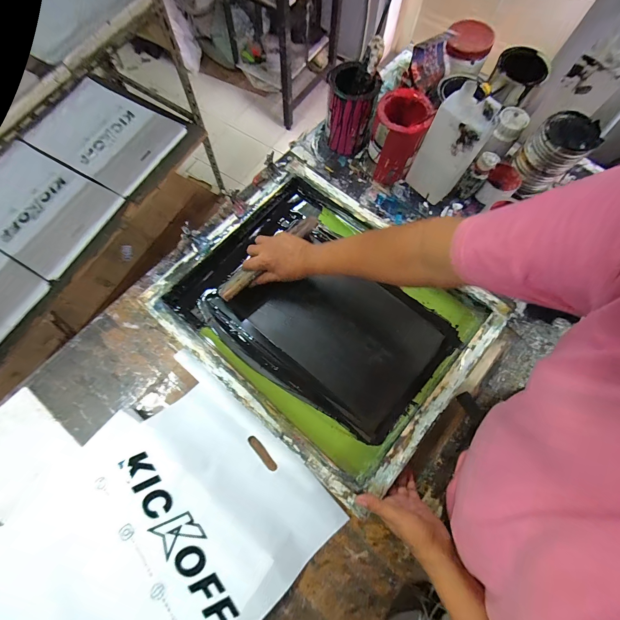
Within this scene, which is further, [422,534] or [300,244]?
[300,244]

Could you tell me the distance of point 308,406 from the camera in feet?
1.83

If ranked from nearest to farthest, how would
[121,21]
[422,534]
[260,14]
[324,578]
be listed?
1. [422,534]
2. [324,578]
3. [121,21]
4. [260,14]

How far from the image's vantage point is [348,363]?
57.9 cm

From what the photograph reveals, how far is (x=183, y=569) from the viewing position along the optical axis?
0.46m

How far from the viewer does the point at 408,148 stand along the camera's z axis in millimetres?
614

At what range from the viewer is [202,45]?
1.85 meters

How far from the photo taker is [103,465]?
51.2 centimetres

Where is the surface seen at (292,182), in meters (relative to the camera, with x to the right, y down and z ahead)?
(-0.040, -0.286, 0.672)

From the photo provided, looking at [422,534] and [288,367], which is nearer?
[422,534]

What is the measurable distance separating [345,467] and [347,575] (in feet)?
0.55

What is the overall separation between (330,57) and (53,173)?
1601 mm

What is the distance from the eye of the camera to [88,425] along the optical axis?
559 mm

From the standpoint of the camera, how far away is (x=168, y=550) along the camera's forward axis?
46.9cm

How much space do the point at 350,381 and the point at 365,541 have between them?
26.9 cm

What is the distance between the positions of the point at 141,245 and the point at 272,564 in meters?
1.57

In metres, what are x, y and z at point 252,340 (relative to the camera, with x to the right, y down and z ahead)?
(-0.114, 0.060, 0.597)

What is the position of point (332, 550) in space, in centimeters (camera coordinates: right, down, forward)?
(3.8, 40.8, 50.8)

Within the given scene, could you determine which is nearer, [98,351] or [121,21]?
[98,351]

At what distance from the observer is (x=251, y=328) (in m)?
0.61

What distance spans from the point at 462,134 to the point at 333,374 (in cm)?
48.9

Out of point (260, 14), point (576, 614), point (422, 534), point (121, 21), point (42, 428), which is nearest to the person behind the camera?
point (576, 614)

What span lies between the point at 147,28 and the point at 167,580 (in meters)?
1.38
